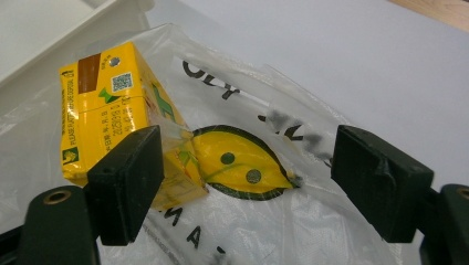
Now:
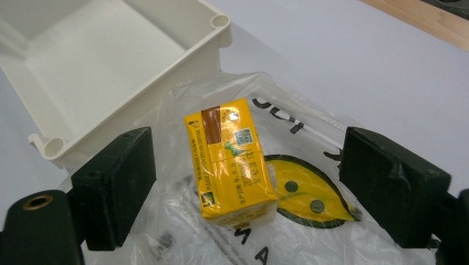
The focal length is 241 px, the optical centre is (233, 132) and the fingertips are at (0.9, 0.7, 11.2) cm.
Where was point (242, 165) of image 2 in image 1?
[114, 113]
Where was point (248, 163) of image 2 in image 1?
[122, 110]
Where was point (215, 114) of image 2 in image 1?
[94, 62]
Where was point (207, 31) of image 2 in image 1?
out of view
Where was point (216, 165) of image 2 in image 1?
[84, 115]
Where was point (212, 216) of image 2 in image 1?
[76, 177]
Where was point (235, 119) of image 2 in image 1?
[115, 65]
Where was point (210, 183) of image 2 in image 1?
[75, 137]
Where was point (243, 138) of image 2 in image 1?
[122, 83]
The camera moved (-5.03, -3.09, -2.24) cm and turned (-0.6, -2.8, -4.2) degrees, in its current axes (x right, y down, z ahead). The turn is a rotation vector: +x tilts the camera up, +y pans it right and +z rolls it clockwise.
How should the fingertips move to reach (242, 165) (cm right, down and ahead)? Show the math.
Match in image 1: (114, 113)
Lens distortion: small
Without the rotation = (114, 113) rotated by (0.6, 2.8, 4.2) degrees = (130, 103)
Shift in x = 130 - 242 = -112 px
Pixels from centre = 130 - 233 = -103 px
Depth = (focal length * move right - pixels from centre * move ahead) / shift = (241 * (-5.03) - (-103) * (-2.24)) / (-112) = (-1212.23 - 230.72) / (-112) = -1442.95 / (-112) = 12.9 cm
Right of the camera = (x - centre x) * depth / focal length = (242 - 233) * 12.9 / 241 = 0.5 cm
Down from the camera = (y - centre y) * depth / focal length = (165 - 132) * 12.9 / 241 = 1.8 cm
Offset = (right, down, depth) - fingertips = (0.5, 1.8, 12.9) - (0.9, 0.7, 11.2) = (-0.4, 1.1, 1.7) cm
If I closed now, would that point be between the fingertips? maybe
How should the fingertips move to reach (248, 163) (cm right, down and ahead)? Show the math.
Match in image 1: (122, 110)
Lens distortion: small
Without the rotation = (122, 110) rotated by (0.6, 2.8, 4.2) degrees = (138, 100)
Shift in x = 138 - 248 = -110 px
Pixels from centre = 138 - 233 = -95 px
Depth = (focal length * move right - pixels from centre * move ahead) / shift = (241 * (-5.03) - (-95) * (-2.24)) / (-110) = (-1212.23 - 212.8) / (-110) = -1425.03 / (-110) = 13.0 cm
Right of the camera = (x - centre x) * depth / focal length = (248 - 233) * 13.0 / 241 = 0.8 cm
Down from the camera = (y - centre y) * depth / focal length = (163 - 132) * 13.0 / 241 = 1.7 cm
Offset = (right, down, depth) - fingertips = (0.8, 1.7, 13.0) - (0.9, 0.7, 11.2) = (-0.1, 1.0, 1.8) cm
If I closed now, would that point be between the fingertips? maybe
